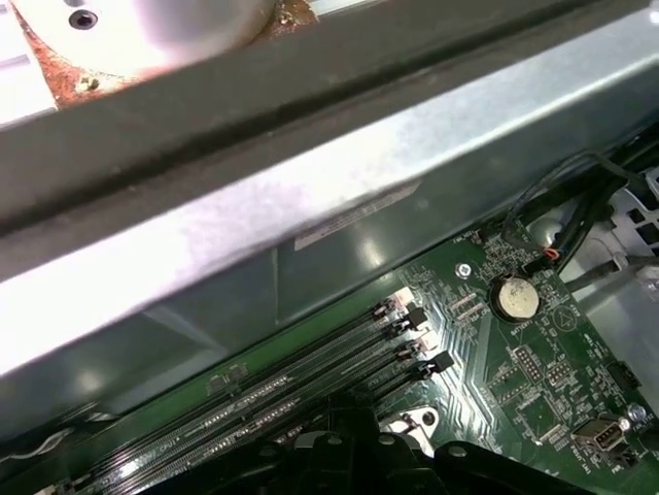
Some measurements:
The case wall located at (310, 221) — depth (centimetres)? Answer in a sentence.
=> The camera sees the case wall located at (310, 221) at a depth of 3.5 cm.
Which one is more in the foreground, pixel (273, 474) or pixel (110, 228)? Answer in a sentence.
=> Of pixel (273, 474) and pixel (110, 228), the one in front from the camera's view is pixel (110, 228).
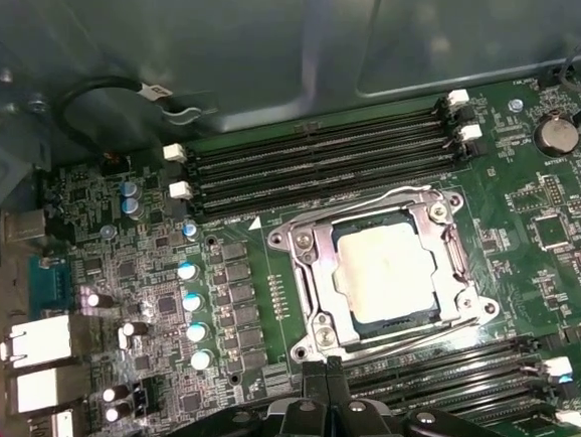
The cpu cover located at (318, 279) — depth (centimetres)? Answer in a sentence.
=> The camera sees the cpu cover located at (318, 279) at a depth of 19.0 cm.
